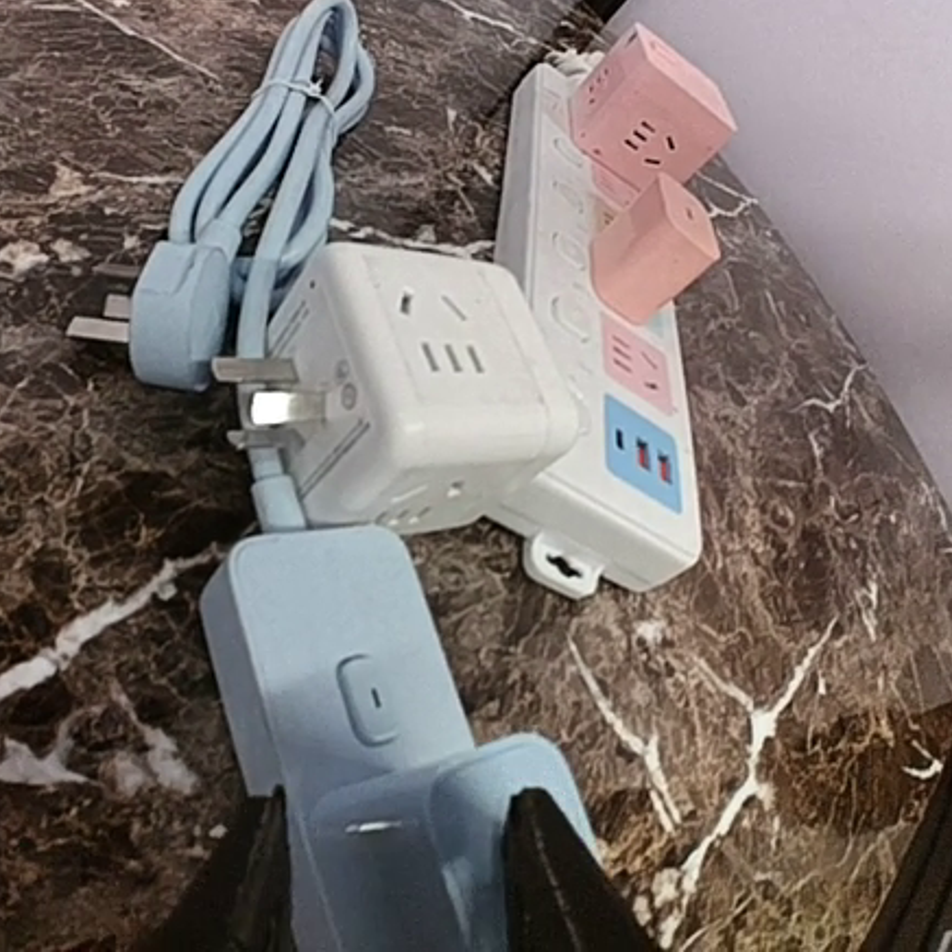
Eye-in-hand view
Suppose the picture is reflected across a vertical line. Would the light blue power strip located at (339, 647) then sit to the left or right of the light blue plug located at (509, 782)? right
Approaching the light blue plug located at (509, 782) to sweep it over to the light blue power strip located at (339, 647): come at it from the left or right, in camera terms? right
